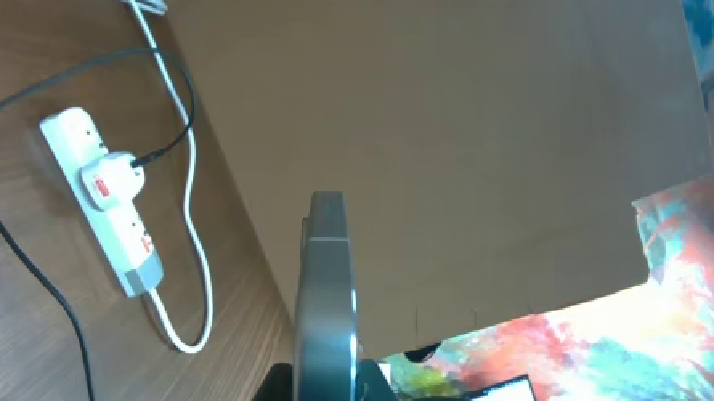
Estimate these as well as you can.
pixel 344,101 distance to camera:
87.9 cm
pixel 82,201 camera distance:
50.2 cm
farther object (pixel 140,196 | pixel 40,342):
pixel 140,196
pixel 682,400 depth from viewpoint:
251.0 cm
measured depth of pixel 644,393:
252.1 cm
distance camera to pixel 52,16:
55.4 cm
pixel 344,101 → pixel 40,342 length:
59.9 cm
